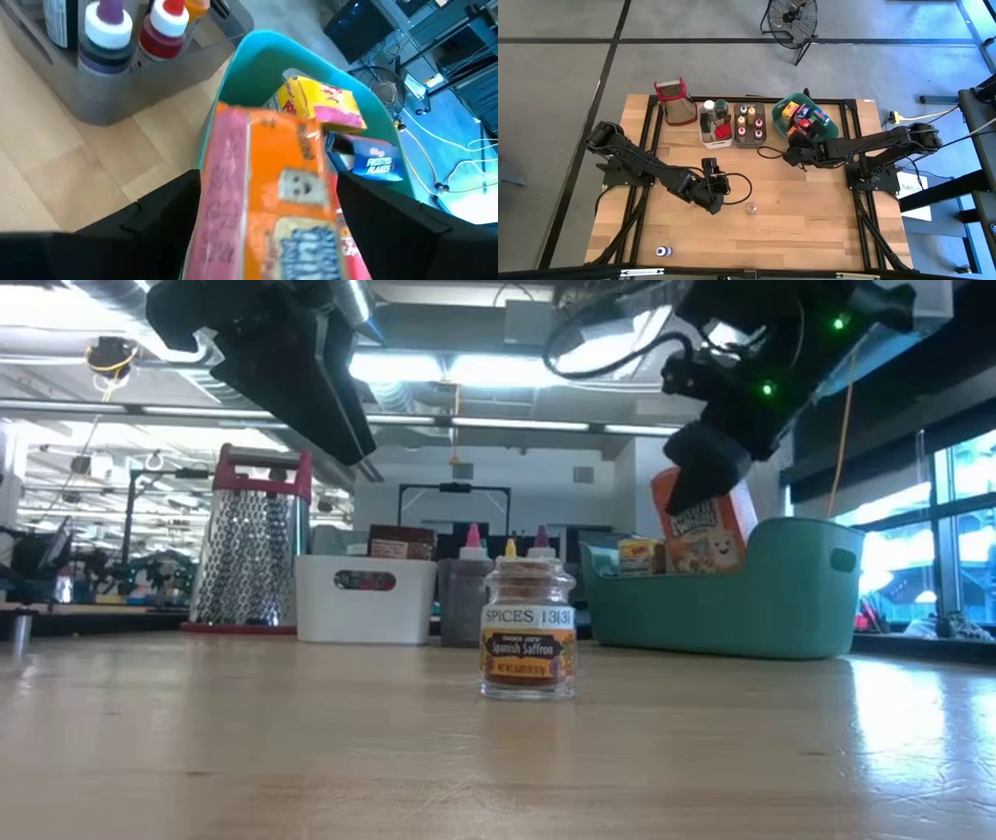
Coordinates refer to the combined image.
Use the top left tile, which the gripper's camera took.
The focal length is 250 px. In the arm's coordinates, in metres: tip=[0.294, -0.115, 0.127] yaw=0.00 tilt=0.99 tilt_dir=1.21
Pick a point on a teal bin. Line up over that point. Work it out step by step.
Teal bin: pixel (257, 39)
Where the gripper would land: (177, 236)
Error right in the picture ≈ 0.013 m
Error up in the picture ≈ 0.138 m
Picture right, in the arm's axes = (cos(yaw), sin(yaw)) = (cos(0.00), sin(0.00)) = (1.000, 0.000)
Picture up, in the arm's axes = (-sin(yaw), cos(yaw)) = (0.000, 1.000)
Move = error right * picture right + error up * picture up = 0.013 * (1.000, 0.000) + 0.138 * (0.000, 1.000) = (0.013, 0.138) m
Target = tip + move = (0.294, -0.115) + (0.013, 0.138) = (0.307, 0.023) m
Distance to move = sqrt(0.013^2 + 0.138^2) = 0.139 m
Lined up to begin with (within 0.02 m)? 0.139 >= 0.02, so no
